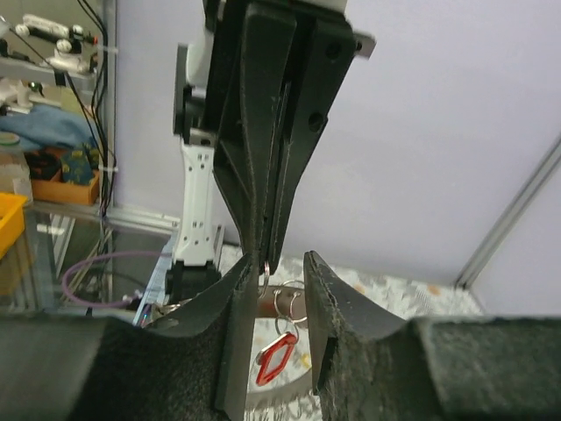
Q: I wonder if the spot at x=167, y=246 is further away from the camera than the spot at x=476, y=226.
A: no
Q: Could you figure out which of the spot at x=393, y=142 and the spot at x=161, y=52 is farther away?
A: The spot at x=393, y=142 is further away.
Q: What's the z-distance of the spot at x=499, y=133 from the camera (cm)?
A: Its depth is about 79.4 cm.
Q: Tell me how far into the scene the spot at x=140, y=193 sits, measured from the camera. In cm, please.
A: Its depth is about 84.7 cm.
Q: I'd like the distance from the camera to the spot at x=494, y=167. In cm, please.
A: About 84.2 cm from the camera.
